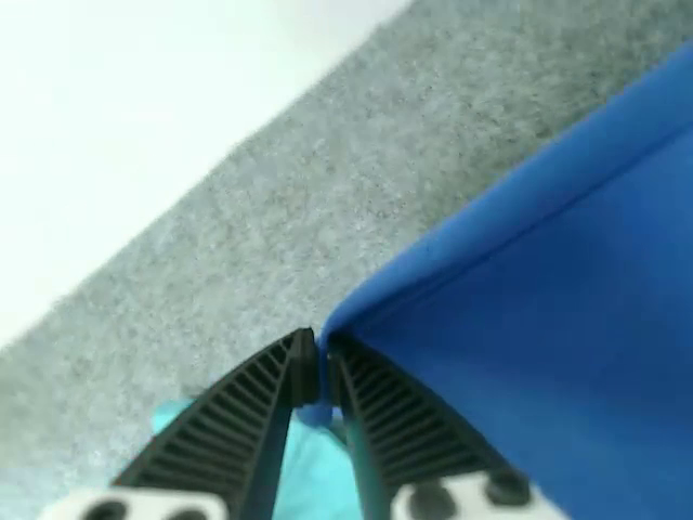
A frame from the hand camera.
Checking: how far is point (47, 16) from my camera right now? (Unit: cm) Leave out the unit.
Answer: 20.6
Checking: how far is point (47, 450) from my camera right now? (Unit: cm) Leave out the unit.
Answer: 33.9
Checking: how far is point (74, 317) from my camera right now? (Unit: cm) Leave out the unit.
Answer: 35.0
